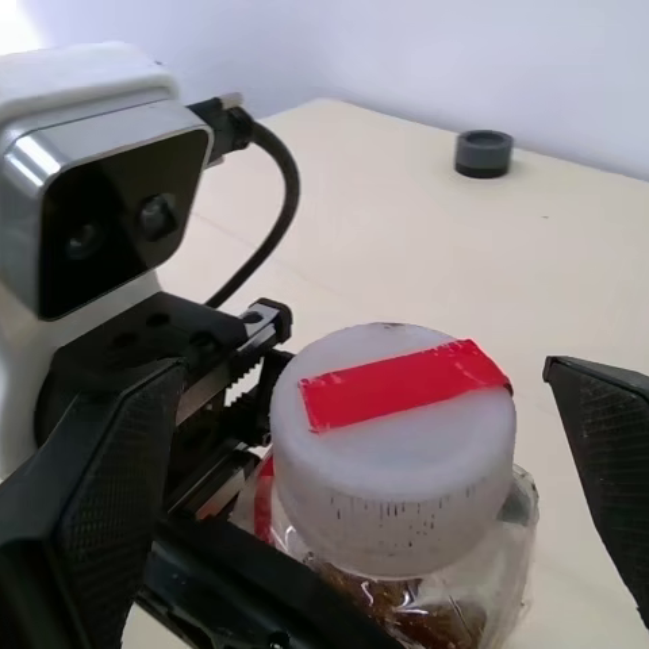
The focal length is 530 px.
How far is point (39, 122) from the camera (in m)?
0.090
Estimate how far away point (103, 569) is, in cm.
6.5
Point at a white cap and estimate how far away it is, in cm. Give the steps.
Pixel: (392, 494)
Endpoints: (273, 450), (513, 450)
Apparent size = 513 - 273 = 240 px
True size ~ 4.1 cm
Distance = focal length * true size / apparent size = 530 * 4.1 / 240 = 9.1 cm
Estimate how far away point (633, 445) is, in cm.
7.5
